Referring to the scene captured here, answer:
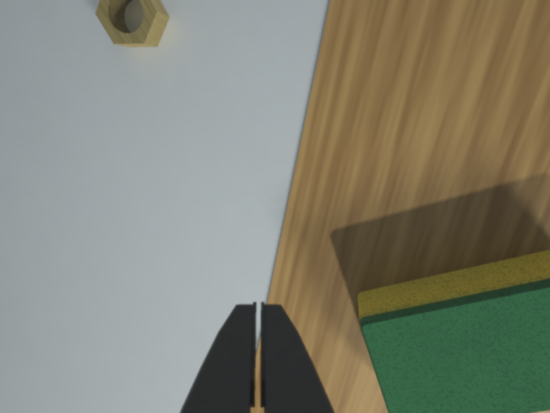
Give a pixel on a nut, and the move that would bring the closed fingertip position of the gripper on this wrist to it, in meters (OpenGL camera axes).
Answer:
(119, 28), offset (-0.067, 0.109, -0.078)

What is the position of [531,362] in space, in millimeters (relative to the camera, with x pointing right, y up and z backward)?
(112, -68, -165)

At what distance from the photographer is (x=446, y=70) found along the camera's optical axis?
165 millimetres

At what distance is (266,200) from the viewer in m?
0.196

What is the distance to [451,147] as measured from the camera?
17.3 centimetres

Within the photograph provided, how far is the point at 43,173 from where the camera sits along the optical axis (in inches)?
8.40

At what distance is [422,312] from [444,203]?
2.08 inches

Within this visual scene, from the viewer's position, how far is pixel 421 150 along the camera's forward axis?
0.577ft

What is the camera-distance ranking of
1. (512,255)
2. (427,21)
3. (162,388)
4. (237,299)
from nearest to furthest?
(427,21)
(512,255)
(237,299)
(162,388)

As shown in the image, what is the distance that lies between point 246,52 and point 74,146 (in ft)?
0.352

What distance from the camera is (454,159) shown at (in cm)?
17.5

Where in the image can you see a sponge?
(464, 339)

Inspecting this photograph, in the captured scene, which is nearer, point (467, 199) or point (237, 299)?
point (467, 199)

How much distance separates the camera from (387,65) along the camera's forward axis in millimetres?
168

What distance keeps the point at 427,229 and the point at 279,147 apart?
83mm

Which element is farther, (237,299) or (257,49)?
(237,299)

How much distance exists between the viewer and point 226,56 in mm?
179

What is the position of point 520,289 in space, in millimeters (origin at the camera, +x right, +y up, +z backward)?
(102, -35, -158)

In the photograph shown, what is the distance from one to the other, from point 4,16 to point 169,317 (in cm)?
18.2
